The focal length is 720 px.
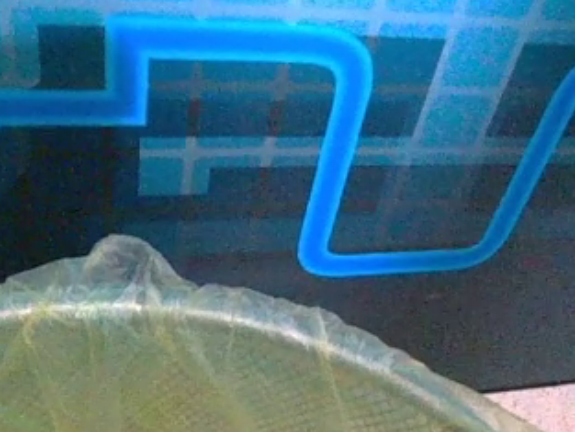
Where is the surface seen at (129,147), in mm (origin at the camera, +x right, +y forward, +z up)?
(-72, 328, 30)

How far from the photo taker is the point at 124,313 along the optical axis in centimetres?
19.6

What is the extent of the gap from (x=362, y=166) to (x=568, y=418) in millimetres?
314

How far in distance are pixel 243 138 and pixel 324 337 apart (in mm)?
160

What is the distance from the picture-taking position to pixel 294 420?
0.212 metres

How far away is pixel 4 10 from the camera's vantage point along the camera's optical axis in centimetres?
27.4

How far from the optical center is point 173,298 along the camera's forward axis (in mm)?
199

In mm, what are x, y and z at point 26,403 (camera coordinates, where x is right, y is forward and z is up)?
(-77, 205, -55)

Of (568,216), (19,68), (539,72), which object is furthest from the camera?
(568,216)

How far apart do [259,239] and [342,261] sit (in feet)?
0.182

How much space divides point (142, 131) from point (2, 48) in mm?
67

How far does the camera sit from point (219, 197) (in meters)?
0.359

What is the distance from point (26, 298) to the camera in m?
0.190

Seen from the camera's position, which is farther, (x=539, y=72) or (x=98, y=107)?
(x=539, y=72)

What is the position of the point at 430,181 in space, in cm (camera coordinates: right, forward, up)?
(7.6, 38.7, 1.8)

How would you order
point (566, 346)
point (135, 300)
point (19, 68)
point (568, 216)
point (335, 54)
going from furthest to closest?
point (566, 346), point (568, 216), point (335, 54), point (19, 68), point (135, 300)

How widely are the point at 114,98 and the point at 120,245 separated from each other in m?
0.123

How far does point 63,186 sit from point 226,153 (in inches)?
3.04

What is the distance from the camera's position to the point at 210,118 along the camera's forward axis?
0.328 meters

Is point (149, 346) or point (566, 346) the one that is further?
point (566, 346)

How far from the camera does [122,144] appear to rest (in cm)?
32.5

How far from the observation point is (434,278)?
0.443 m

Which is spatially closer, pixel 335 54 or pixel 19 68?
pixel 19 68
